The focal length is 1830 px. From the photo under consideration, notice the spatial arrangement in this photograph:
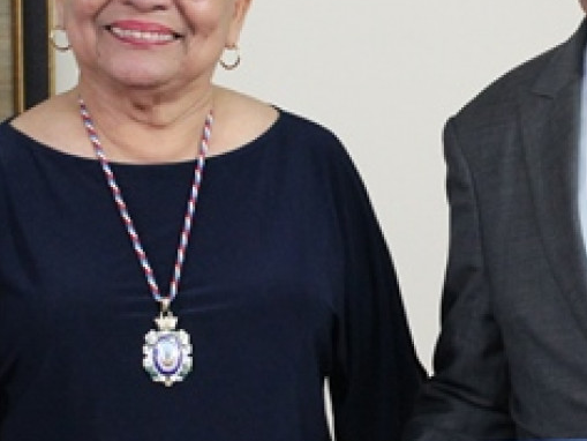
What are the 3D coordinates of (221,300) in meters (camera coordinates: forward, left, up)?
(1.68, 0.07, -0.07)

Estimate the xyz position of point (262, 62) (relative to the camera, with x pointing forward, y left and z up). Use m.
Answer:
(3.66, 0.06, 0.31)

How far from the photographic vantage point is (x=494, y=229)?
1729 mm

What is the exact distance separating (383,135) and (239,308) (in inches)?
78.0

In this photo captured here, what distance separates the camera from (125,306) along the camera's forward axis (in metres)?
1.66

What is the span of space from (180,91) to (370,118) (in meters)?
1.92

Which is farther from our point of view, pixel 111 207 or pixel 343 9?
pixel 343 9

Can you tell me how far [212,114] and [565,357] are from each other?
42 centimetres

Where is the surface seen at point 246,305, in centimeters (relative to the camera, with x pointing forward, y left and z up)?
(169, 4, -8)

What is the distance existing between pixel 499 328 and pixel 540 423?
115mm

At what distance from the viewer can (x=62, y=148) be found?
1730 mm

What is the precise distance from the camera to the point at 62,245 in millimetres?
1681

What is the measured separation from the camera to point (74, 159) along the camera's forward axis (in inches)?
67.7

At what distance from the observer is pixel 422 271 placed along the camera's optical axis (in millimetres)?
3654

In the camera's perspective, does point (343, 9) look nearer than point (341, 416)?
No

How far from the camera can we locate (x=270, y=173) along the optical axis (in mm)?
1755

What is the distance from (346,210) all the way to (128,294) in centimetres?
25

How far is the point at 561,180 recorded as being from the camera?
167cm

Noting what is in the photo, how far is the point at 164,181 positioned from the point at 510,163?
0.33 metres

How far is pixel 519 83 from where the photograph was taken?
179 centimetres
